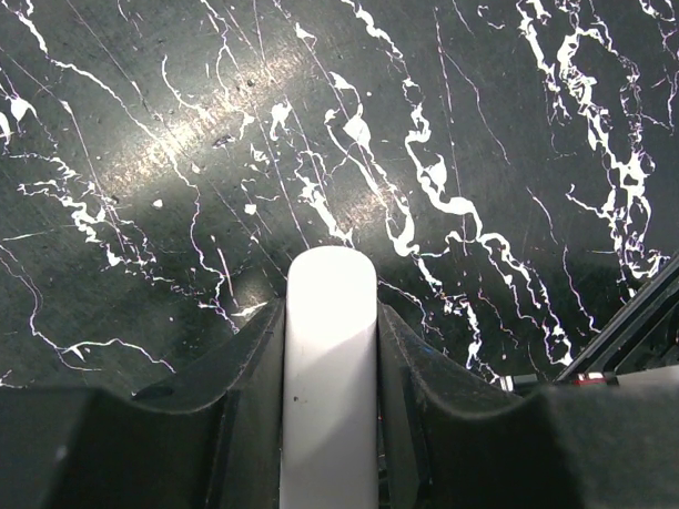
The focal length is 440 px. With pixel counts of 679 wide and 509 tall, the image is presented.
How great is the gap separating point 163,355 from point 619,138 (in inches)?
14.32

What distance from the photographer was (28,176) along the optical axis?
207mm

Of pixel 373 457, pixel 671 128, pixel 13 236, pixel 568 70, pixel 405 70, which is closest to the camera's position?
pixel 373 457

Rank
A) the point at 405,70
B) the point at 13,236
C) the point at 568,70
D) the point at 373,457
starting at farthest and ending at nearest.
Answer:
the point at 568,70 > the point at 405,70 > the point at 13,236 > the point at 373,457

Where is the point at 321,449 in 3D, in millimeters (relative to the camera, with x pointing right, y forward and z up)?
(-5, 119, -54)

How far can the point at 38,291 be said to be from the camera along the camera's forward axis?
214mm

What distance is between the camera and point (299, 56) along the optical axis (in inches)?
9.62

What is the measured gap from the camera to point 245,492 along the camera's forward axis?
8.4 centimetres

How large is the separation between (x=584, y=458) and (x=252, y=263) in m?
0.231

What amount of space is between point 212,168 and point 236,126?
2.6 cm

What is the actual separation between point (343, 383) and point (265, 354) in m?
0.030

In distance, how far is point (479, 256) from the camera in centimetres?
30.7

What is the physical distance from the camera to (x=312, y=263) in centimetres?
13.0

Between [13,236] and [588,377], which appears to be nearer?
[13,236]

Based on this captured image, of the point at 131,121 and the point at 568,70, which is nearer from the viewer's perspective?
the point at 131,121

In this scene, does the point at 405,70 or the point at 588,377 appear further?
the point at 588,377

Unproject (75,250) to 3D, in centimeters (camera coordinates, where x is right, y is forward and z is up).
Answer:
(-13.4, 21.8, 0.2)

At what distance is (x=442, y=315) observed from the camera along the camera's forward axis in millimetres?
302

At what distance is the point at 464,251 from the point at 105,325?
0.743ft

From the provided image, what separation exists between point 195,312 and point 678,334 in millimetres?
408

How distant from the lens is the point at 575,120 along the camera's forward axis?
321 millimetres

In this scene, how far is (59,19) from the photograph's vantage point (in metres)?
0.203

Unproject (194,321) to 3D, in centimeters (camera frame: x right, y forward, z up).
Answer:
(-8.2, 24.4, -3.8)
